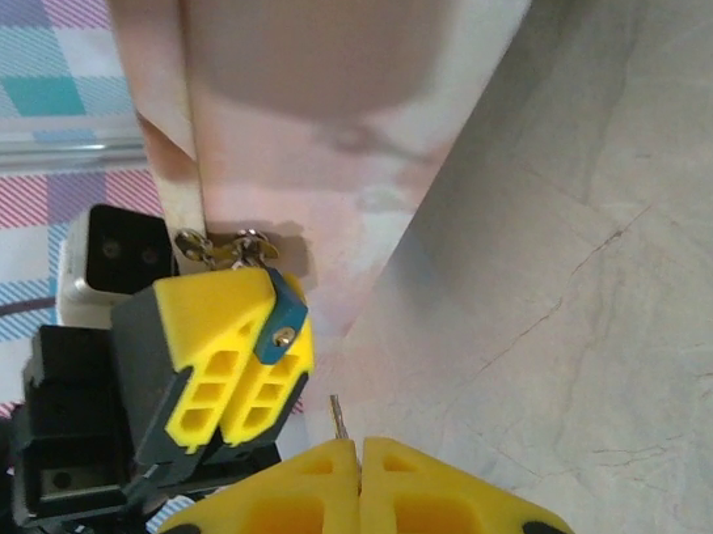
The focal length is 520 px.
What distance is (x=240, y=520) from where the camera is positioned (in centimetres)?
6.6

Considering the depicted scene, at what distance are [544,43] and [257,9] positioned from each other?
11.2 centimetres

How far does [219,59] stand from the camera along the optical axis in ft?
0.37

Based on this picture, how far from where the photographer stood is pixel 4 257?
0.76 meters

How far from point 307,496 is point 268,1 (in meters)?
0.09

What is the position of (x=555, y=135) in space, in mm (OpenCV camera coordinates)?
(67, -44, 174)

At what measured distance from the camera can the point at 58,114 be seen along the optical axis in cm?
74.4

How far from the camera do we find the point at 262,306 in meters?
0.16

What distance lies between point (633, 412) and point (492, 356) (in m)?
0.08

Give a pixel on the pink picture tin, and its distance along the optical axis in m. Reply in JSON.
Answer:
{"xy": [317, 88], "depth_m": 0.123}

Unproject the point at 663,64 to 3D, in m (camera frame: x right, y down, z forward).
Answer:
(0.079, -0.052, 0.133)

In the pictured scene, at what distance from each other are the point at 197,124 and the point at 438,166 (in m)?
0.07

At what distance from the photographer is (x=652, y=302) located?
0.471 ft

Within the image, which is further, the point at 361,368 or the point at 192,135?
the point at 361,368

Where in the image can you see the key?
[337,415]

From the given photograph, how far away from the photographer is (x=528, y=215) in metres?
0.19

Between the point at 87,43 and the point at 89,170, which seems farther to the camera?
the point at 89,170

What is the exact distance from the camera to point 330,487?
0.07 m

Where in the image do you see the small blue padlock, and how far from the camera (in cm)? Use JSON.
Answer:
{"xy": [282, 316], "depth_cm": 16.4}

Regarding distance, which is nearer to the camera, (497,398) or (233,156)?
(233,156)
